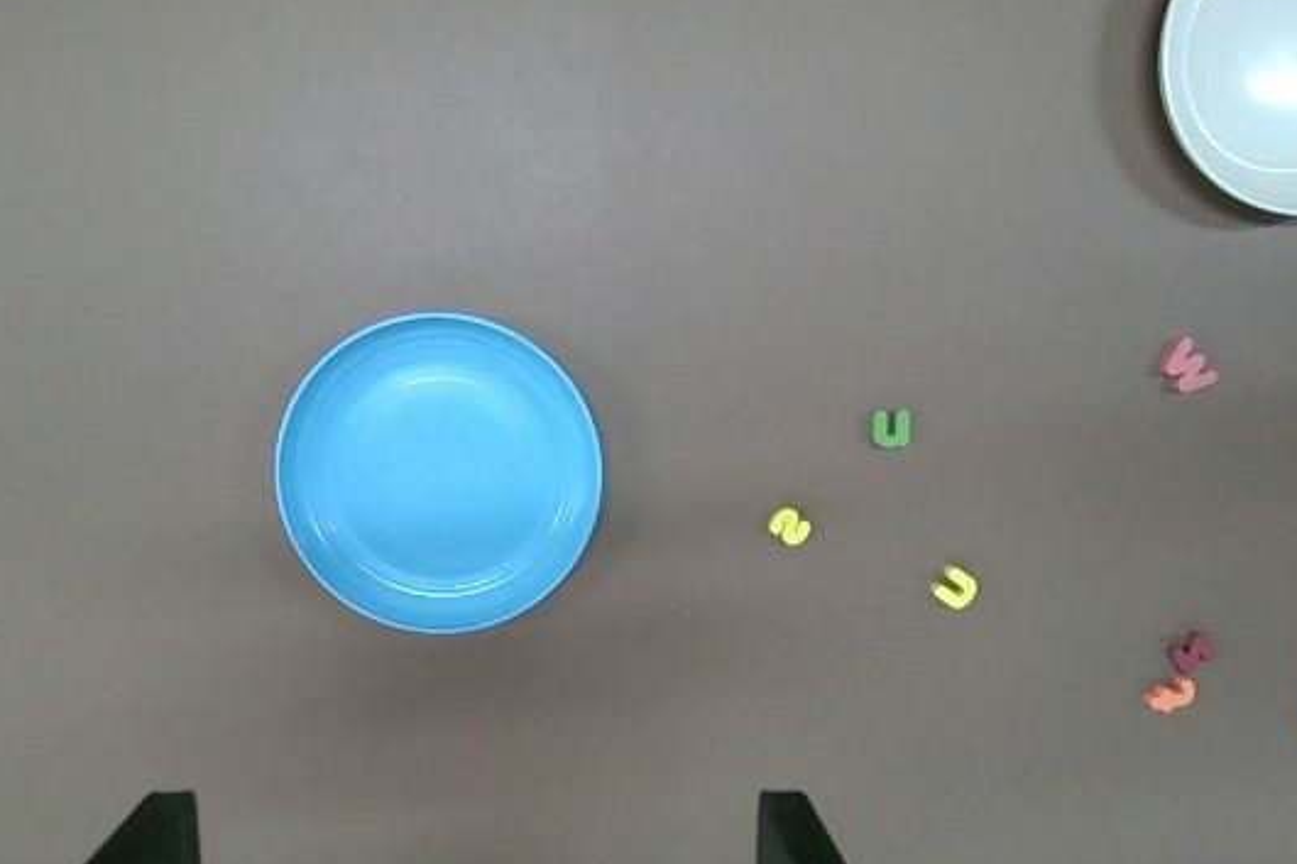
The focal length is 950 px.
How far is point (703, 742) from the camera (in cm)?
63.5
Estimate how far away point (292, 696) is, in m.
0.62
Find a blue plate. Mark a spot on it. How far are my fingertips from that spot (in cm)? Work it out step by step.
Where the fingertips would meet: pixel (481, 812), depth ~ 16.4 cm
Blue plate: pixel (439, 466), depth ~ 59.5 cm
Forward = object depth - fingertip depth = 59.5 - 16.4 = 43.1 cm
Right of the fingertips ~ -5.3 cm
Down from the fingertips ~ -5.4 cm
Distance = sqrt(forward**2 + right**2 + down**2) = sqrt(43.1**2 + (-5.3)**2 + (-5.4)**2) = 43.8 cm
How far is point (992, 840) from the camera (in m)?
0.65
